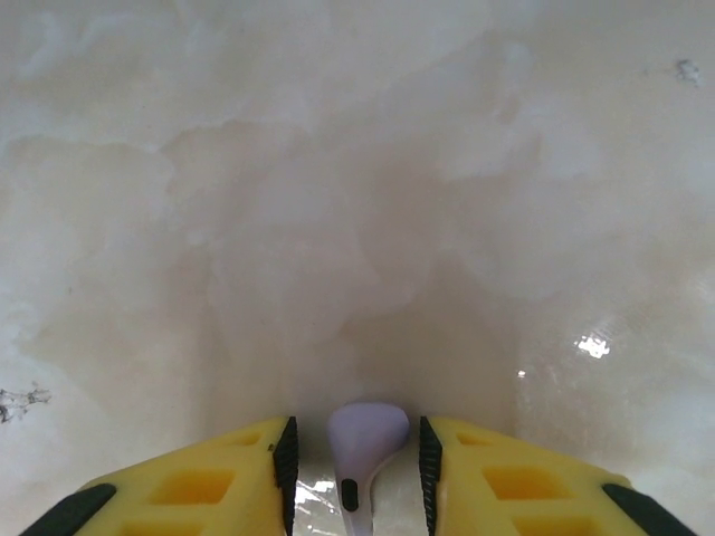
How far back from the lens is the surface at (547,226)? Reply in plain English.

Somewhere near 86 millimeters.

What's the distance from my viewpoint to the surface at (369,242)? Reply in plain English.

Maybe 87 millimeters.

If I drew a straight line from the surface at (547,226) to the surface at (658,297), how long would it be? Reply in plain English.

About 27 millimeters, straight-line.

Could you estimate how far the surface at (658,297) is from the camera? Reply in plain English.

Approximately 88 millimeters.

